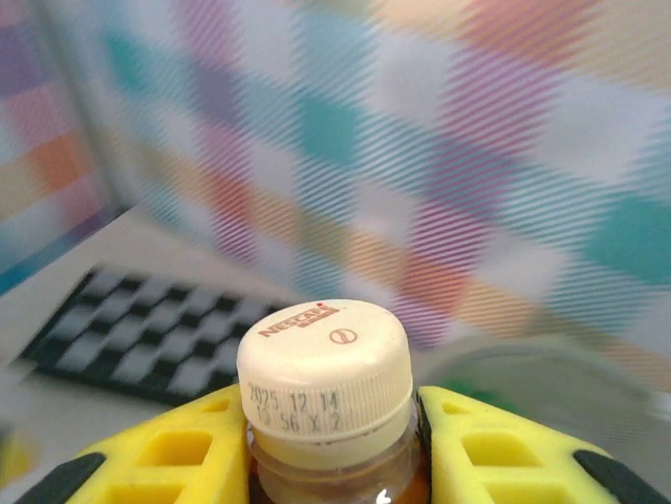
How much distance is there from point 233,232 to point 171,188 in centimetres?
14.1

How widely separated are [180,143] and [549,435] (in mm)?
677

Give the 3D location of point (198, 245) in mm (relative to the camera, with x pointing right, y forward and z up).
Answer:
(-247, 772, 15)

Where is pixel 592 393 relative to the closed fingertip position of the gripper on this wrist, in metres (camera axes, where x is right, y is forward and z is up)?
(0.200, 0.220, -0.072)

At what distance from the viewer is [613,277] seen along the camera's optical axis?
429 millimetres

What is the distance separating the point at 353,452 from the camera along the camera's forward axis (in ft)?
0.221

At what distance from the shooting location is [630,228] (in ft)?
1.280

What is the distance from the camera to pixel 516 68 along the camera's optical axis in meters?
0.357

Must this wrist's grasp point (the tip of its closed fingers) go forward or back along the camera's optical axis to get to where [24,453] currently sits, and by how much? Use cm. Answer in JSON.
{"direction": "forward", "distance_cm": 22.1}

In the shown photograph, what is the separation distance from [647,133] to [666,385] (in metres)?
0.317

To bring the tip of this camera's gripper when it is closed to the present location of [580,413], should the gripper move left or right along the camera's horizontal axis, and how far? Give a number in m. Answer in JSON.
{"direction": "right", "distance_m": 0.189}

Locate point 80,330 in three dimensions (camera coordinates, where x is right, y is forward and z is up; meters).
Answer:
(-0.356, 0.580, -0.109)

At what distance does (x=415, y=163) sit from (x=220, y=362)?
14.30 inches

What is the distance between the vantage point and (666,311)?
42.3cm

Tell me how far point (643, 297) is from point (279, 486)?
1.602 feet

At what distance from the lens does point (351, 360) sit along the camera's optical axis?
2.65 inches

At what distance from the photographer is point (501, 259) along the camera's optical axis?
1.596ft

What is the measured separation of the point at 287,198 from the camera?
0.607 m

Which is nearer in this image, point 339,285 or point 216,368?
point 216,368

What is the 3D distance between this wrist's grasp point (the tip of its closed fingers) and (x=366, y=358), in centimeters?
3.0

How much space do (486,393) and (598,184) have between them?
0.227 m

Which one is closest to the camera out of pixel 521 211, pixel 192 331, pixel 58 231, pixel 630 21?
pixel 630 21

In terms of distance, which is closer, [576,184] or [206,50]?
[576,184]

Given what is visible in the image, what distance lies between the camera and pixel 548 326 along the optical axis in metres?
0.510

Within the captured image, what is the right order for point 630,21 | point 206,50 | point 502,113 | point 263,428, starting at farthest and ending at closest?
1. point 206,50
2. point 502,113
3. point 630,21
4. point 263,428

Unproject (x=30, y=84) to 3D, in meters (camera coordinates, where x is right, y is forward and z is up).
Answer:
(-0.466, 0.634, 0.262)

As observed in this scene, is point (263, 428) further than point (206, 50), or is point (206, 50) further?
point (206, 50)
